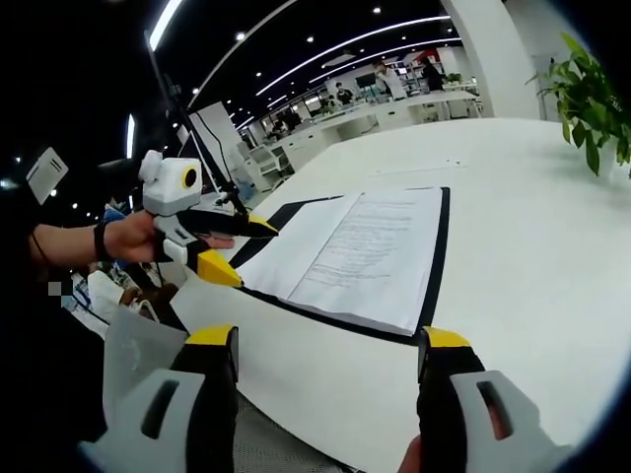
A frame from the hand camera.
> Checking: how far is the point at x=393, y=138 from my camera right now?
79.8 cm
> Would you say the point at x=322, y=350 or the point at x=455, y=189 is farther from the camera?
the point at x=455, y=189
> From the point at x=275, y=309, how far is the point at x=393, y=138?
83.5 cm
